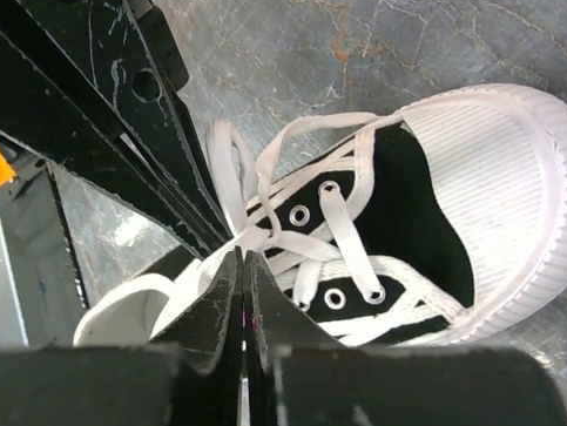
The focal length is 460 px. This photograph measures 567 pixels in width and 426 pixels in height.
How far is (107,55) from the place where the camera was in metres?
0.114

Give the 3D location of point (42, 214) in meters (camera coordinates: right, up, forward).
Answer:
(-0.238, -0.001, 0.437)

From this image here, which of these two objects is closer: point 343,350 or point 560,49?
point 343,350

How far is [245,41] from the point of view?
281 mm

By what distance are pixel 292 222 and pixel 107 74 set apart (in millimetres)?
96

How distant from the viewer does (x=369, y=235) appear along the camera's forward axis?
0.181 m

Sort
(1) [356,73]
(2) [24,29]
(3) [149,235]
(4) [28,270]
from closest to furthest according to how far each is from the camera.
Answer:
(2) [24,29], (1) [356,73], (3) [149,235], (4) [28,270]

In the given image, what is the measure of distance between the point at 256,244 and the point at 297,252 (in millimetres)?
24

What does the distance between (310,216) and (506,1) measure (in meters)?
0.122

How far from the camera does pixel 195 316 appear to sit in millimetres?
93

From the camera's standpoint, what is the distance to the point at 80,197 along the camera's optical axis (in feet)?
1.310

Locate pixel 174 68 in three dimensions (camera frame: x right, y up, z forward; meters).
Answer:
(-0.043, 0.057, 0.176)

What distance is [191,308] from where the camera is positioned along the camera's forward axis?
0.322 ft

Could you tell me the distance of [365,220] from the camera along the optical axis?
182mm

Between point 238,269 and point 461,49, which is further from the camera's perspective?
point 461,49

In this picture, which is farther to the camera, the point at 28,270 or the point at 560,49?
the point at 28,270

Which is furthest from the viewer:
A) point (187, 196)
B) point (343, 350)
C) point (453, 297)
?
point (453, 297)

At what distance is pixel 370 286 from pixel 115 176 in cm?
10.2

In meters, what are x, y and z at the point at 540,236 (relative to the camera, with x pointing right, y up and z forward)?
(0.084, -0.008, 0.156)

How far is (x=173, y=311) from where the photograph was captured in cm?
19.3

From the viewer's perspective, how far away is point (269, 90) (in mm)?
270

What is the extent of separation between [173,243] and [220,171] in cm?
17.7

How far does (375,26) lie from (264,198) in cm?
10.7
